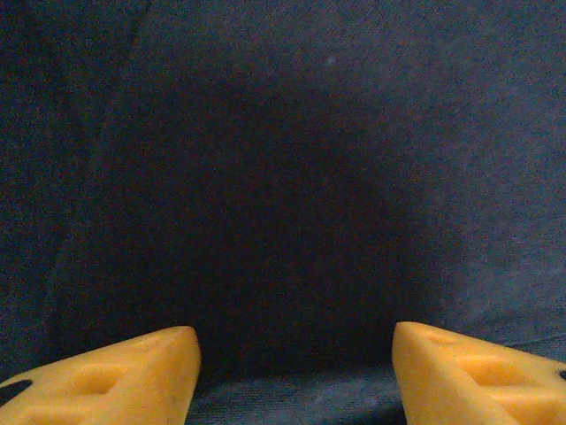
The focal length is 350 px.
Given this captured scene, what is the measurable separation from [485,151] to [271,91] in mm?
62

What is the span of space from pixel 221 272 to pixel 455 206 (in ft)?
0.224

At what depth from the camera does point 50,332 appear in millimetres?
92

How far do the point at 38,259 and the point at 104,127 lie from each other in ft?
0.123

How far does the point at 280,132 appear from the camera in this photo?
0.287ft

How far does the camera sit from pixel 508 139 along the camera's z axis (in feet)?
0.313

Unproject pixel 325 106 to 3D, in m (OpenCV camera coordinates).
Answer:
(0.010, -0.027, 0.087)

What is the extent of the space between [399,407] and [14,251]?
0.116m

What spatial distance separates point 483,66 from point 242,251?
80 mm

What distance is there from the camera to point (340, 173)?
9.2 centimetres

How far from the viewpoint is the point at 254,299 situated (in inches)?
3.87

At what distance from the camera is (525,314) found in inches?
4.27

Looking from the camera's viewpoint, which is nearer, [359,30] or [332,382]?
[359,30]

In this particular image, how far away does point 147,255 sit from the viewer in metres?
0.090

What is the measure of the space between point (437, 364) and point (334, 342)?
0.131ft

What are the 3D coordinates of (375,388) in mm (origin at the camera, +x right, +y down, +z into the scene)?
(27, 54, 105)

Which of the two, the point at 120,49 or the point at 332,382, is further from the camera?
the point at 332,382

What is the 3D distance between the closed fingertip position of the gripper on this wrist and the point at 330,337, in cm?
1.6

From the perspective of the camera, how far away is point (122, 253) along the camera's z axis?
90 millimetres

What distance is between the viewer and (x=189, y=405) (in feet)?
0.310

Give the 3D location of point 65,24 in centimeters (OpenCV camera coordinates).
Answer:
(-5.0, -4.3, 7.8)

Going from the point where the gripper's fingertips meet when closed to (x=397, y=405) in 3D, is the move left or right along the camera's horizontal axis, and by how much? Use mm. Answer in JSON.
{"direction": "right", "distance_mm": 33}

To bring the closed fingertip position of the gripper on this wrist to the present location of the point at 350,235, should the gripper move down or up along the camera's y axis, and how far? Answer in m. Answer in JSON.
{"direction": "up", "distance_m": 0.028}

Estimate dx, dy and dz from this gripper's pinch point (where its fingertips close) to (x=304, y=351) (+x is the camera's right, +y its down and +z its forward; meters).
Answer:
(0.004, 0.007, 0.010)
